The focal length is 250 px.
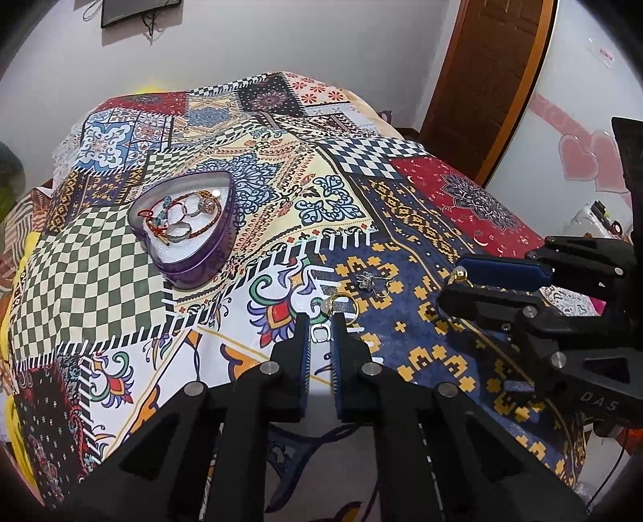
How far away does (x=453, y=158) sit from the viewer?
164.7 centimetres

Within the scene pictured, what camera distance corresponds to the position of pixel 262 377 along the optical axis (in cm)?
7.2

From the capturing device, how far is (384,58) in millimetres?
1251

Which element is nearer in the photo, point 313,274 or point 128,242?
point 313,274

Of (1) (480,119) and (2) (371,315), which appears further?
(1) (480,119)

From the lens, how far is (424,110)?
173.9cm

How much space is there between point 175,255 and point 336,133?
0.312m

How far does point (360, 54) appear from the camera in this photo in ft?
3.850

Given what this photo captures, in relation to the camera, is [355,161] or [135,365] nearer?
[135,365]

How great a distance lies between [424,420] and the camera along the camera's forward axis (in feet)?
0.202

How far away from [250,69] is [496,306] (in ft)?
4.742

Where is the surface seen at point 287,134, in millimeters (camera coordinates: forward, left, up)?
(274, 43, 153)

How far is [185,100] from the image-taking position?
18.95 inches

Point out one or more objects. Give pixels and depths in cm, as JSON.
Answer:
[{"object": "heart-shaped tin", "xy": [188, 237], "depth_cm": 16.3}, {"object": "small flower earring", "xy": [368, 280], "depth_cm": 14.7}]

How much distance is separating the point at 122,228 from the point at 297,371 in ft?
0.752

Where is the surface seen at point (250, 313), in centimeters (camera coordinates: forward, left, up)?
(12.6, 3.8, -3.0)

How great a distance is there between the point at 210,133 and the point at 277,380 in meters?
0.478

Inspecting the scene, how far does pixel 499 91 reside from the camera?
105.9 centimetres
